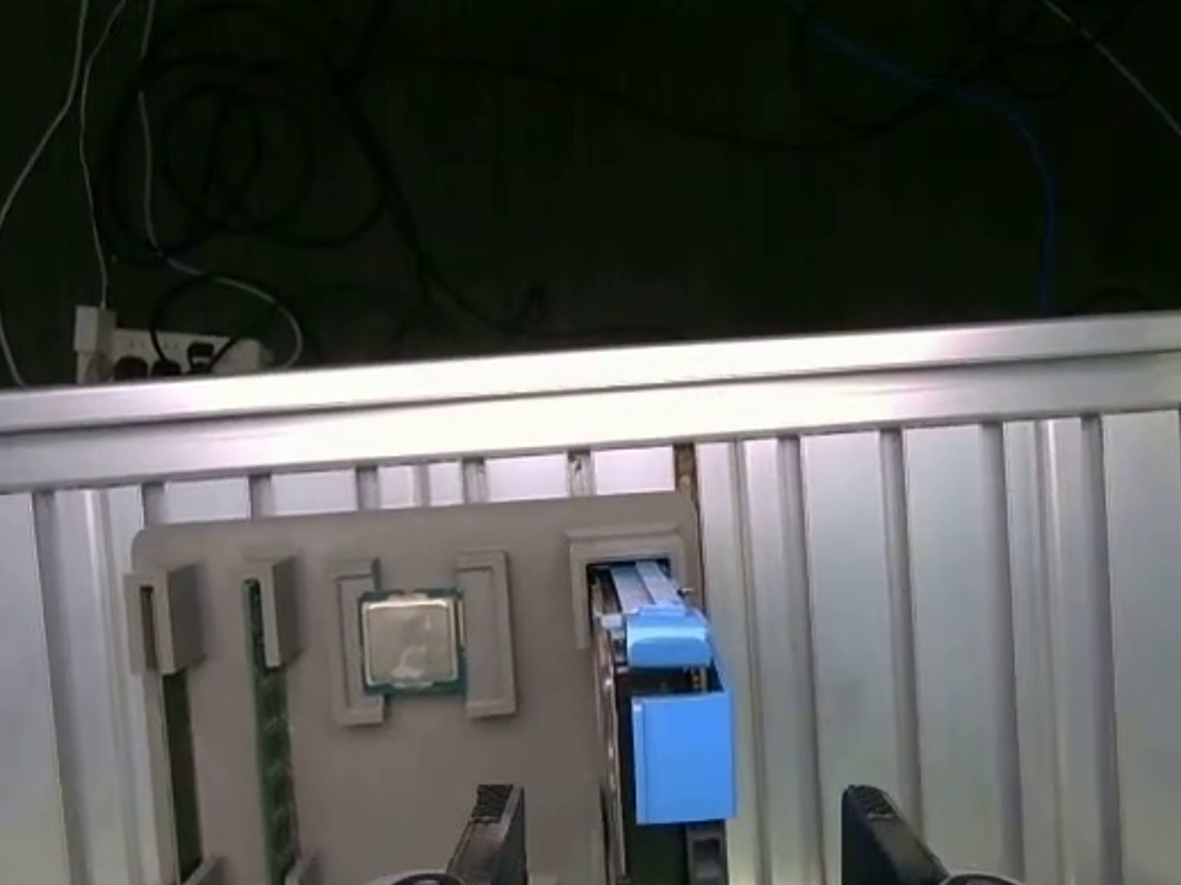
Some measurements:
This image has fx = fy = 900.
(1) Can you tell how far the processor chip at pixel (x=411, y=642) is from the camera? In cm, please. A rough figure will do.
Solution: 32 cm
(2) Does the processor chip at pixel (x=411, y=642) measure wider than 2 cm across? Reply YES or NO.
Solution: YES
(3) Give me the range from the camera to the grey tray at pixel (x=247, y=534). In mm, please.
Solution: 328 mm
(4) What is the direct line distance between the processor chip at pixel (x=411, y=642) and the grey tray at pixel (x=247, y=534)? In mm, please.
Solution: 73 mm
